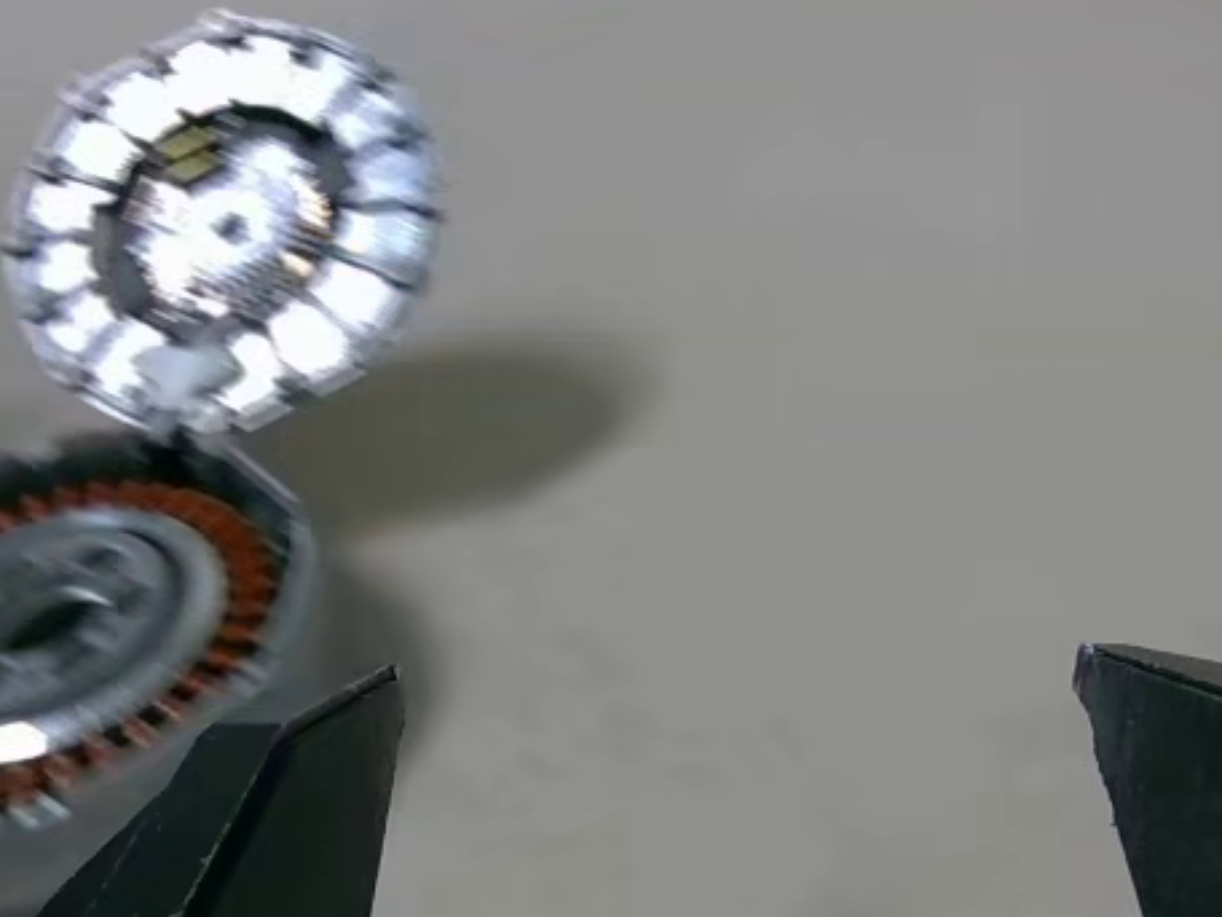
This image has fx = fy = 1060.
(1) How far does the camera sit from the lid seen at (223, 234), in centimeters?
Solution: 21.4 cm
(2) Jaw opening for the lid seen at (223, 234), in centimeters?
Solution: 9.2 cm
